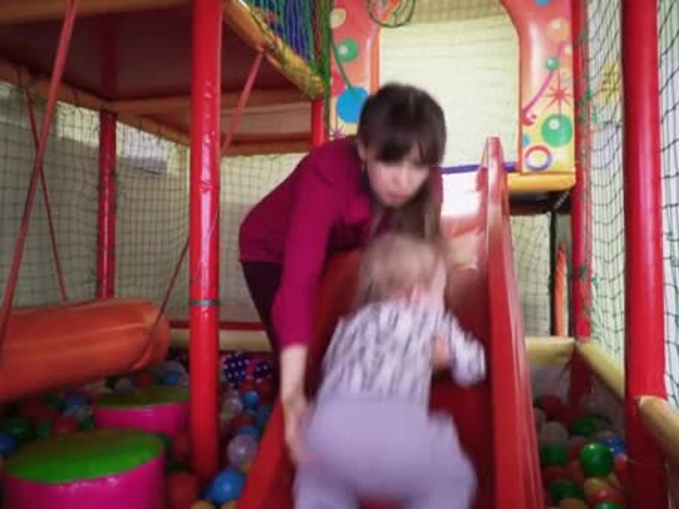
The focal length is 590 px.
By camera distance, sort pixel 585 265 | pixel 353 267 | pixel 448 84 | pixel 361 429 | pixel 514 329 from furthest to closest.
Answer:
pixel 448 84 > pixel 585 265 > pixel 353 267 > pixel 514 329 > pixel 361 429

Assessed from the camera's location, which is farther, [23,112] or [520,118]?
[23,112]

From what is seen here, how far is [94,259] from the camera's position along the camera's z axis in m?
3.11

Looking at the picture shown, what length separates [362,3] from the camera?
89.4 inches

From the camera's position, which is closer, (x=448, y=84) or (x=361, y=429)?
(x=361, y=429)

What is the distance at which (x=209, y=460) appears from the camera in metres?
1.45

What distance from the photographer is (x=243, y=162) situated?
160 inches

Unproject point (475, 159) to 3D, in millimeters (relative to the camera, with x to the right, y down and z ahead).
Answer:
(564, -391, 2429)

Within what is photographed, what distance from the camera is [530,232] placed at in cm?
349

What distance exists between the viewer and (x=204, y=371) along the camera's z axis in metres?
1.41

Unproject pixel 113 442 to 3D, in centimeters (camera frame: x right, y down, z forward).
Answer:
(-46, 39, 123)

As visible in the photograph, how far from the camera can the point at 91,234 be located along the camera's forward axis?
3.14m

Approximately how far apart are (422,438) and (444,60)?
6.66 feet

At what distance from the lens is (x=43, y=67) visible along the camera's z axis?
2.35 meters

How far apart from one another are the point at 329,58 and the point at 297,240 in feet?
4.79

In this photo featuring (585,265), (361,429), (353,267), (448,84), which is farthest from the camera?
(448,84)

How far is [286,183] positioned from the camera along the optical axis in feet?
4.46

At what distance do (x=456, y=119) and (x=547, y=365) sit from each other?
106 centimetres

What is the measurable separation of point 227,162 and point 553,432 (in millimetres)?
2963

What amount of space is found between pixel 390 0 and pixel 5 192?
5.89 ft

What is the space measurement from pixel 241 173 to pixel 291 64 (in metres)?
2.00

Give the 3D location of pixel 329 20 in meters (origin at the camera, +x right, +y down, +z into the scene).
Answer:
(-0.04, -0.92, 2.31)

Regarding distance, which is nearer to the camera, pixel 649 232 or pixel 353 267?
pixel 649 232
